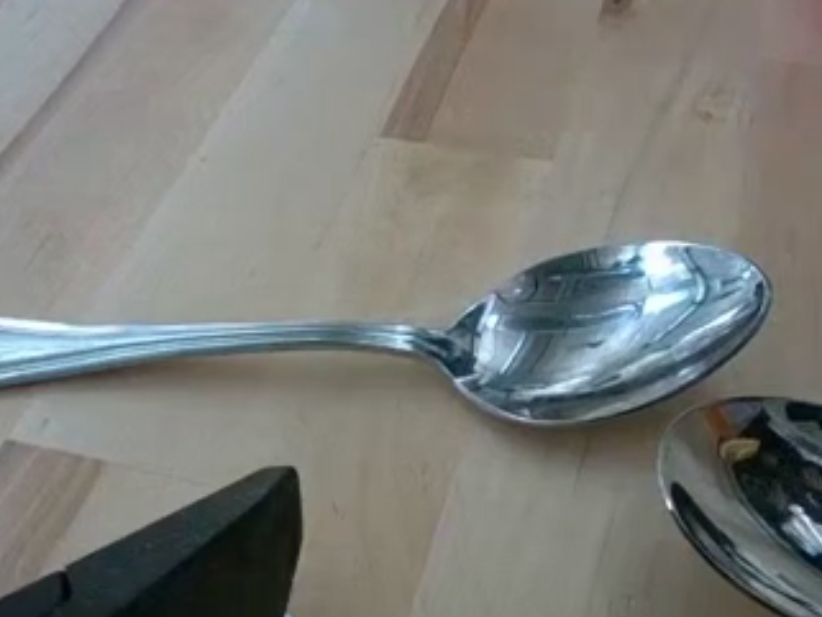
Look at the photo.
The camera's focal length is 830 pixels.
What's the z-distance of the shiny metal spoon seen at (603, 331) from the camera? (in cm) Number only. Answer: 15.1
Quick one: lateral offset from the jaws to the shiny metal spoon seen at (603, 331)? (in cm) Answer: 0.4 right
